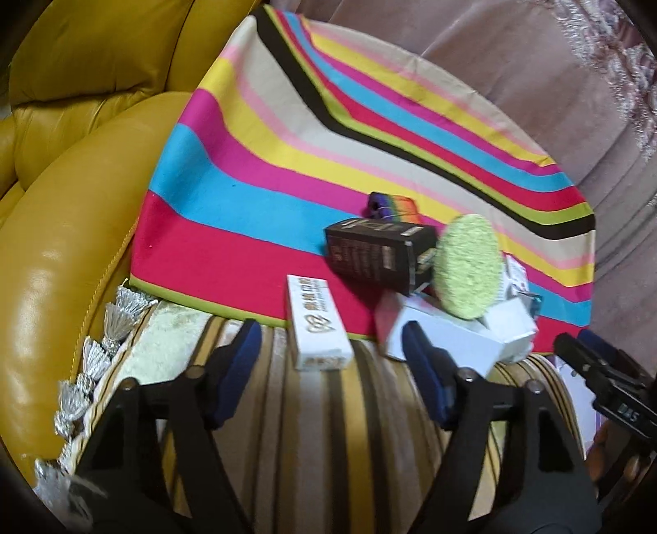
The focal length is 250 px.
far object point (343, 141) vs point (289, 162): Point (343, 141)
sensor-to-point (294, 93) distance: 11.5 inches
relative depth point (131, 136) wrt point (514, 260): -3.3 inches
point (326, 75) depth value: 15.5 inches
